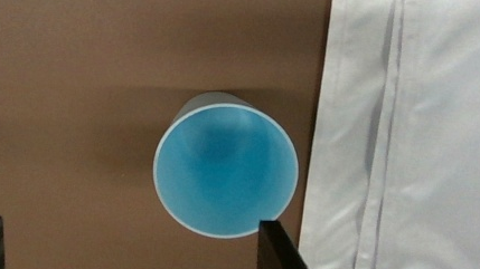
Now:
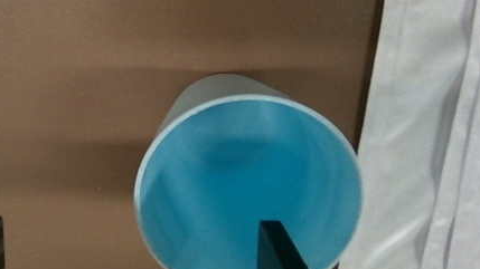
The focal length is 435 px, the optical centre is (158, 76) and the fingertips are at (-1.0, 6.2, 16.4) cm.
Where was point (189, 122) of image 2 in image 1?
[189, 121]
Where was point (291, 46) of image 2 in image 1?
[262, 71]
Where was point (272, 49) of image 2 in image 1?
[248, 73]
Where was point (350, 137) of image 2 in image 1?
[303, 140]
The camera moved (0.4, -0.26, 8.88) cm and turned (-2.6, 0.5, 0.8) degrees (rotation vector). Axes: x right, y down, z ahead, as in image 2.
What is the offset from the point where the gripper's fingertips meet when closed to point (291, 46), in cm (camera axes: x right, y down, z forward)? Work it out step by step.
Match in image 1: (262, 71)
Lens distortion: small
Corrected for the turn = (262, 71) rotated by (2.6, -0.5, -0.8) degrees = (258, 50)
Parallax in x = 258 - 291 = -33 px
Pixels from centre = 258 - 158 = 100 px
Depth = (focal length * move right - pixels from centre * move ahead) / parallax = (435 * 0.4 - 100 * 8.88) / (-33) = (174 - 888) / (-33) = -714 / (-33) = 21.6 cm
Right of the camera = (x - centre x) * depth / focal length = (291 - 158) * 21.6 / 435 = 6.6 cm
Down from the camera = (y - centre y) * depth / focal length = (46 - 76) * 21.6 / 435 = -1.5 cm
Offset = (right, down, depth) - fingertips = (6.6, -1.5, 21.6) - (-1.0, 6.2, 16.4) = (7.6, -7.7, 5.2) cm
Between the fingers? no
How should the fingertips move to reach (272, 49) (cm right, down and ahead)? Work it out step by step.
Match in image 1: (248, 73)
Lens distortion: small
Corrected for the turn = (248, 73) rotated by (2.6, -0.5, -0.8) degrees = (244, 52)
Parallax in x = 244 - 272 = -28 px
Pixels from centre = 244 - 158 = 86 px
Depth = (focal length * move right - pixels from centre * move ahead) / parallax = (435 * 0.4 - 86 * 8.88) / (-28) = (174 - 763.68) / (-28) = -589.68 / (-28) = 21.1 cm
Right of the camera = (x - centre x) * depth / focal length = (272 - 158) * 21.1 / 435 = 5.5 cm
Down from the camera = (y - centre y) * depth / focal length = (49 - 76) * 21.1 / 435 = -1.3 cm
Offset = (right, down, depth) - fingertips = (5.5, -1.3, 21.1) - (-1.0, 6.2, 16.4) = (6.5, -7.5, 4.7) cm
Between the fingers? no
